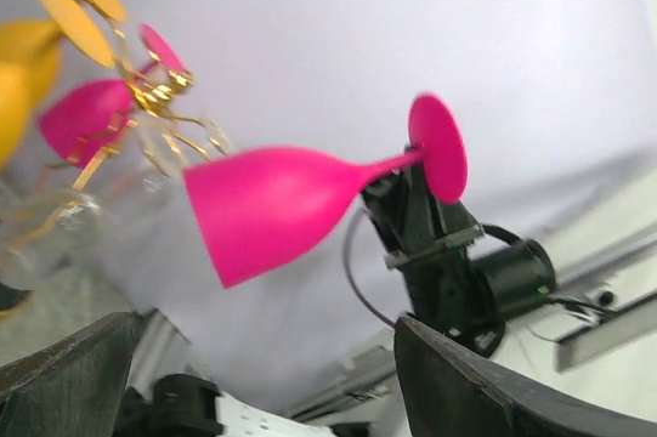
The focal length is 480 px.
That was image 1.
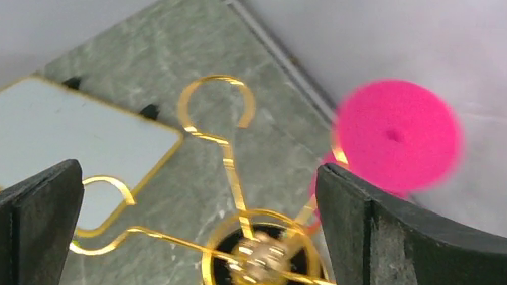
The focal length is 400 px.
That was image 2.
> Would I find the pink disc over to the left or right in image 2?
right
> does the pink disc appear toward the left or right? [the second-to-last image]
right
